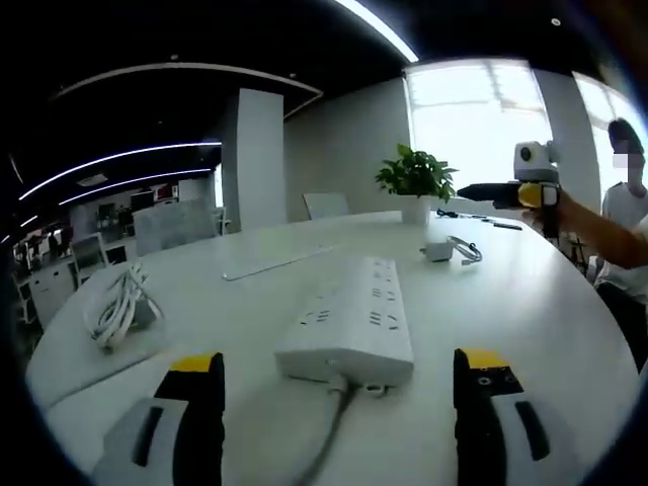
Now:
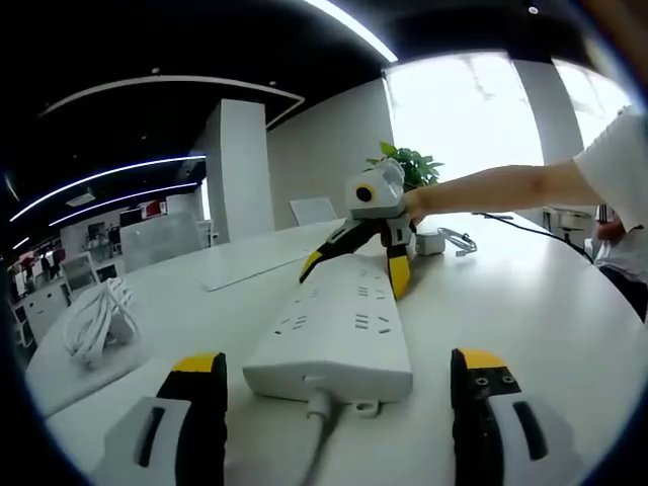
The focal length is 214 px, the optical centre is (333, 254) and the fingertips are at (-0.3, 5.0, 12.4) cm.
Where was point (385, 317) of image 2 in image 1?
[394, 316]
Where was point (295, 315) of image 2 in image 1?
[318, 309]
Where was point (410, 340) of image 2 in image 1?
[415, 337]
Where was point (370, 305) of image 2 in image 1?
[382, 304]
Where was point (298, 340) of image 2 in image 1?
[322, 331]
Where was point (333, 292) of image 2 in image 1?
[351, 290]
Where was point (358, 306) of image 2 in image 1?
[372, 305]
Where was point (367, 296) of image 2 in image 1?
[379, 296]
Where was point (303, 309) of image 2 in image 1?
[325, 304]
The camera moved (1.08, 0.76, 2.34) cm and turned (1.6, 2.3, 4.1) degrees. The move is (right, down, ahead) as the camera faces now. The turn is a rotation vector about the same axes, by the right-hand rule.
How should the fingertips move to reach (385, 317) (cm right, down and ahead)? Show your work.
Same point in image 1: (394, 316)
Lens distortion: small
Corrected for the turn = (394, 316) rotated by (-1.6, -2.3, -4.1) degrees = (390, 318)
Disparity in x = 390 − 385 = 5 px, too small to triangulate
Depth by eye ≈ 13.2 cm
Right of the camera ≈ 3.4 cm
Down from the camera ≈ 4.1 cm
Offset = (right, down, depth) − fingertips = (3.4, 4.1, 13.2) − (-0.3, 5.0, 12.4) = (3.7, -0.9, 0.8) cm
Between the fingers? maybe
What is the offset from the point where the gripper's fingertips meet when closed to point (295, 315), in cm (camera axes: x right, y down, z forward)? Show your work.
Same point in image 1: (318, 309)
Lens distortion: too large to triangulate
Depth by eye ≈ 13.8 cm
Right of the camera ≈ -2.6 cm
Down from the camera ≈ 4.1 cm
Offset = (right, down, depth) − fingertips = (-2.6, 4.1, 13.8) − (-0.3, 5.0, 12.4) = (-2.3, -0.9, 1.4) cm
Between the fingers? maybe
